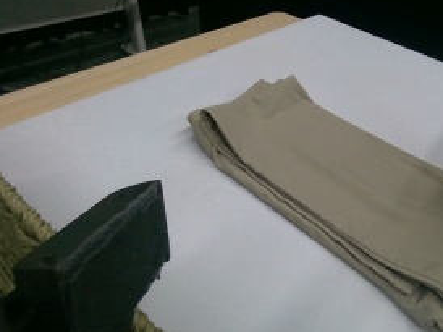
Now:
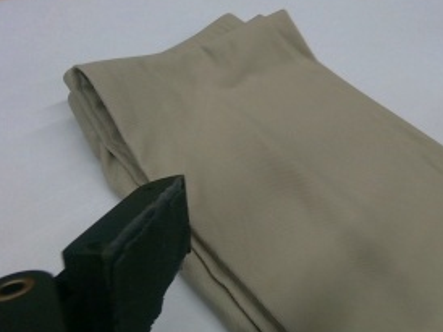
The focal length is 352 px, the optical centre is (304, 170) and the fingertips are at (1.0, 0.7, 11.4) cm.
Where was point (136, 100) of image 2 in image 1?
[225, 125]
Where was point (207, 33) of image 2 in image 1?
[252, 90]
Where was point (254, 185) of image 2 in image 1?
[291, 162]
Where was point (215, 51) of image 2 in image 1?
[258, 100]
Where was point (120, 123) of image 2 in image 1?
[227, 135]
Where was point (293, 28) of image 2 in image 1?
[299, 85]
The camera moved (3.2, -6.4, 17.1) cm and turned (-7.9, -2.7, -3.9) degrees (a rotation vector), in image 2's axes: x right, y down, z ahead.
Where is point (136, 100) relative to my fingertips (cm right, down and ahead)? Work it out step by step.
Match in image 1: (225, 125)
Lens distortion: small
Corrected for the turn = (225, 125) rotated by (7.9, 2.7, 3.9) degrees = (245, 70)
Parallax in x = 245 - 136 = 109 px
Pixels from centre = 245 - 304 = -59 px
Depth = (focal length · move right - pixels from centre · move ahead) / parallax = (352 · 3.2 - (-59) · 17.1) / 109 = (1126.4 - (-1008.9)) / 109 = 2135.3 / 109 = 19.6 cm
Right of the camera = (x - centre x) · depth / focal length = (136 - 304) · 19.6 / 352 = -9.4 cm
Down from the camera = (y - centre y) · depth / focal length = (100 - 170) · 19.6 / 352 = -3.9 cm
Offset = (right, down, depth) - fingertips = (-9.4, -3.9, 19.6) - (1.0, 0.7, 11.4) = (-10.4, -4.6, 8.2) cm
Between the fingers? no
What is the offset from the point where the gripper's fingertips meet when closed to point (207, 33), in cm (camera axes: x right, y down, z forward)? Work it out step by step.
Match in image 1: (252, 90)
Lens distortion: small
Corrected for the turn = (252, 90) rotated by (7.9, 2.7, 3.9) degrees = (274, 35)
Parallax in x = 274 - 207 = 67 px
Pixels from centre = 274 - 304 = -30 px
Depth = (focal length · move right - pixels from centre · move ahead) / parallax = (352 · 3.2 - (-30) · 17.1) / 67 = (1126.4 - (-513)) / 67 = 1639.4 / 67 = 24.5 cm
Right of the camera = (x - centre x) · depth / focal length = (207 - 304) · 24.5 / 352 = -6.8 cm
Down from the camera = (y - centre y) · depth / focal length = (33 - 170) · 24.5 / 352 = -9.5 cm
Offset = (right, down, depth) - fingertips = (-6.8, -9.5, 24.5) - (1.0, 0.7, 11.4) = (-7.8, -10.2, 13.1) cm
Between the fingers? no
